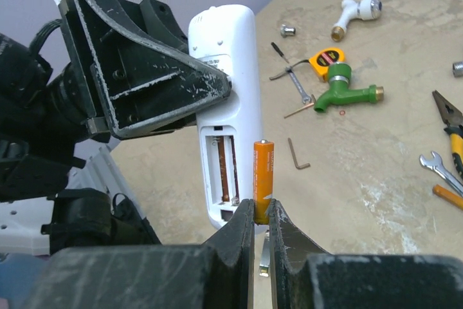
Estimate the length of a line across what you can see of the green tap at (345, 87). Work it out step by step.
Real size: about 6.8 cm
Endpoints: (341, 62), (349, 103)
Size in pixels = sqrt((349 - 341)^2 + (103 - 62)^2) = 42 px
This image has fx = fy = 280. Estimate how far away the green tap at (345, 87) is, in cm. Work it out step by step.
Distance from the camera = focal length * real size / size in pixels = 280 * 6.8 / 42 = 45.3 cm
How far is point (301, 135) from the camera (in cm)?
45.3
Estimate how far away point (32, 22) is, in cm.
46.7
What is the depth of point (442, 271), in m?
0.032
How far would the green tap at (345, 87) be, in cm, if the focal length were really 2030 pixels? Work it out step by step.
Distance from the camera = focal length * real size / size in pixels = 2030 * 6.8 / 42 = 328.7 cm
